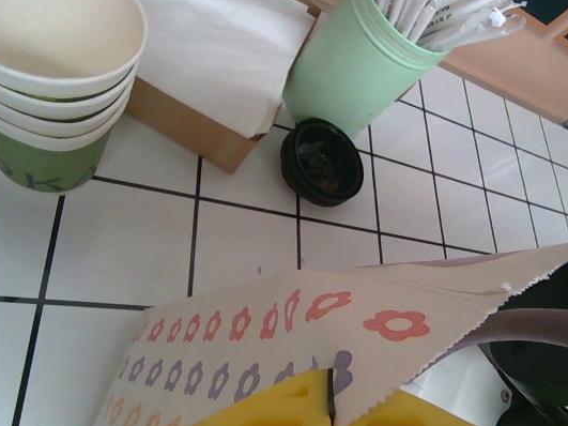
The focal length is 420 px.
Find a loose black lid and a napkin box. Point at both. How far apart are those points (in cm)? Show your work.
Loose black lid: pixel (322, 161), depth ~ 44.1 cm
Napkin box: pixel (212, 54), depth ~ 37.6 cm
Gap across the image ~ 12.9 cm
Depth gap = 44.1 - 37.6 = 6.5 cm
Straight-line distance = sqrt(gap across the image**2 + depth gap**2) = sqrt(12.9**2 + 6.5**2) = 14.4 cm
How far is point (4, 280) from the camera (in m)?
0.279
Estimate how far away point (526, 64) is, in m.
0.704
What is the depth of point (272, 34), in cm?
42.1
